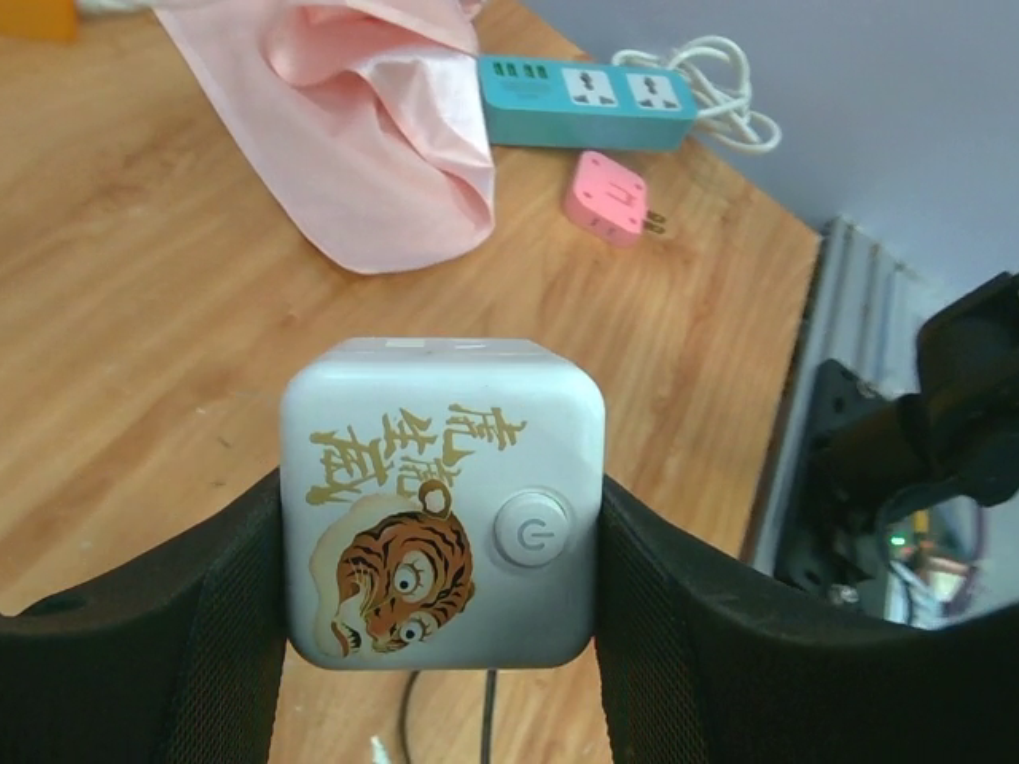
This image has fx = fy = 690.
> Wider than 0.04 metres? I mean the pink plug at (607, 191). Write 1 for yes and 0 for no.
1
